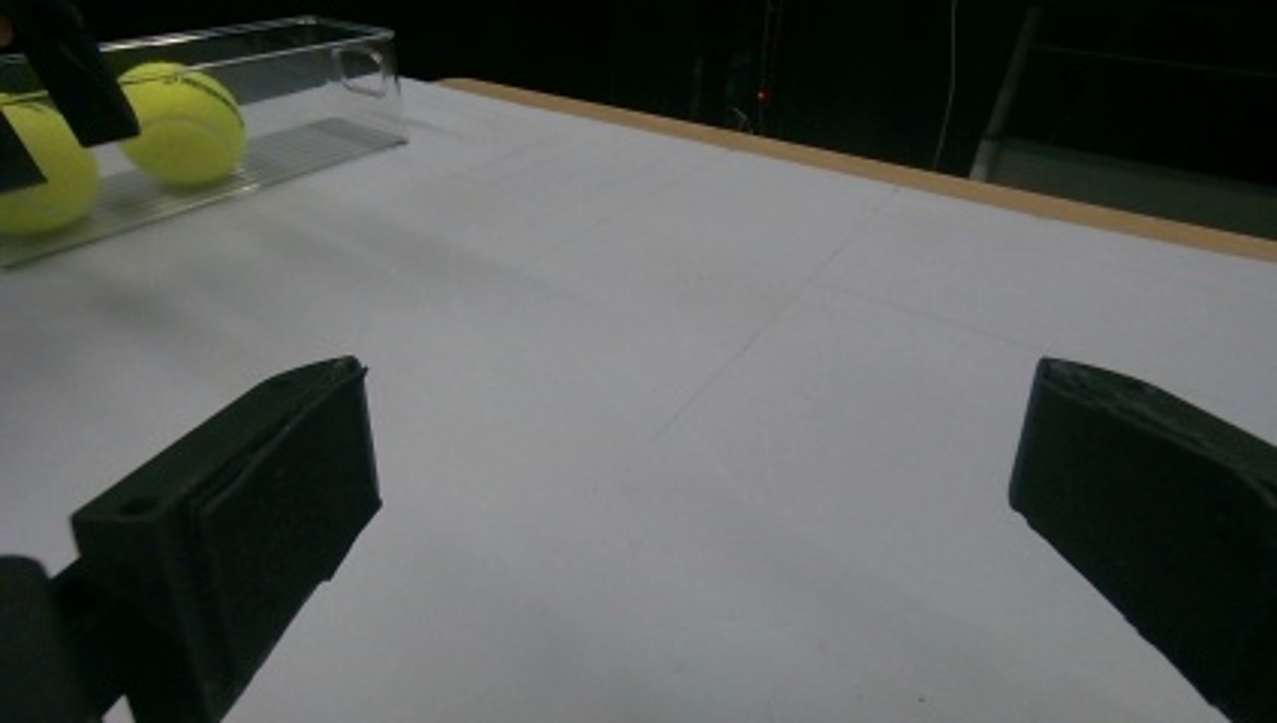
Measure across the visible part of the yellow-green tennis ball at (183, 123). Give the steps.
Physical size ≈ 6.1 cm
Endpoints: (183, 67), (183, 185)
Size in the image = 185 − 67 = 118 px
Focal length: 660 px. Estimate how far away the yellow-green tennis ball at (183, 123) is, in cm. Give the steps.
Depth = focal length × physical size ÷ size in the image = 660 × 6.1 ÷ 118 = 34.1 cm
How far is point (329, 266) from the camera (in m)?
0.316
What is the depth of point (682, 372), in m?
0.250
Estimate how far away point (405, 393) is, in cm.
23.8
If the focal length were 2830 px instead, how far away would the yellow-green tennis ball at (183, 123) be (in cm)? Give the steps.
Depth = focal length × physical size ÷ size in the image = 2830 × 6.1 ÷ 118 = 146.3 cm
